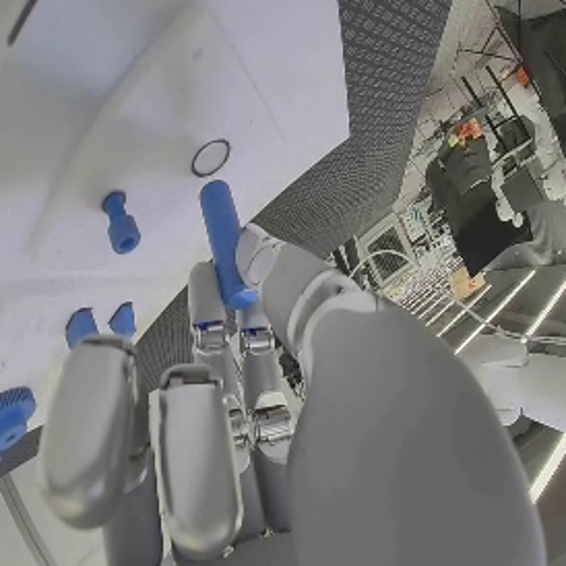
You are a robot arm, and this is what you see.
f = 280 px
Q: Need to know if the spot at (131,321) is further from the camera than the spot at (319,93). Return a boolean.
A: true
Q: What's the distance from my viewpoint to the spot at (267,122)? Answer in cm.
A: 15.3 cm
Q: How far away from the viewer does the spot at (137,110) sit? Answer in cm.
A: 9.5 cm
